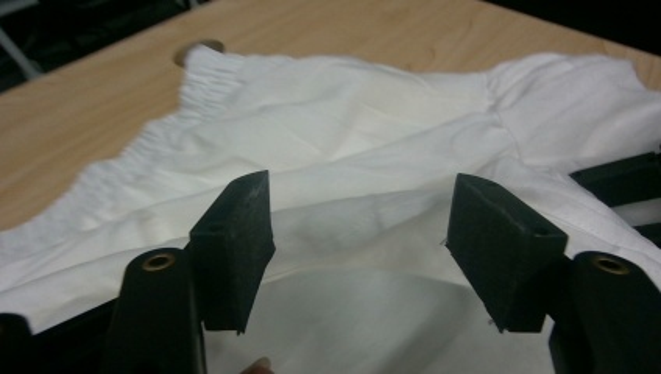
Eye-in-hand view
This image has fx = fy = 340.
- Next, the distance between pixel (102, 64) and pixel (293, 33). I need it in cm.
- I'd say 18.4 cm.
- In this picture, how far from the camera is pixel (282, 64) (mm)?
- 238 mm.
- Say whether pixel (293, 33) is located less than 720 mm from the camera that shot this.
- Yes
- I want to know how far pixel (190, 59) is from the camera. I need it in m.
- 0.241 m or so.
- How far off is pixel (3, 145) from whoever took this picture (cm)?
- That's 26.0 cm.
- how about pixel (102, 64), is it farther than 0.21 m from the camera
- Yes
